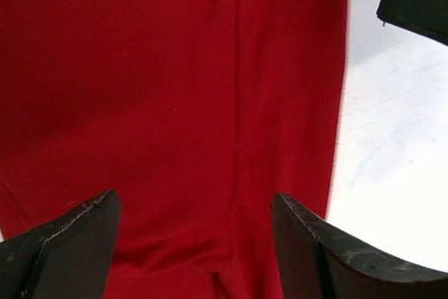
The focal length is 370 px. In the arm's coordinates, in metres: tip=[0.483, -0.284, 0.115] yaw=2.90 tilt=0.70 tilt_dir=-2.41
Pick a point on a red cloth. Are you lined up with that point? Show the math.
Red cloth: pixel (162, 68)
Spot straight below the gripper: (140, 147)
Offset right in the image ≈ 0.016 m
Offset up in the image ≈ 0.045 m
Image right, in the arm's axes = (cos(yaw), sin(yaw)) = (cos(2.90), sin(2.90)) = (-0.971, 0.239)
Image up, in the arm's axes = (-sin(yaw), cos(yaw)) = (-0.239, -0.971)
Move = offset right × image right + offset up × image up = 0.016 × (-0.971, 0.239) + 0.045 × (-0.239, -0.971) = (-0.026, -0.040) m
New position = tip + move = (0.483, -0.284) + (-0.026, -0.040) = (0.457, -0.324) m
Distance to move = √((-0.026)² + (-0.040)²) = 0.048 m
Lined up (within 0.02 m)? 0.048 ≥ 0.02, so no
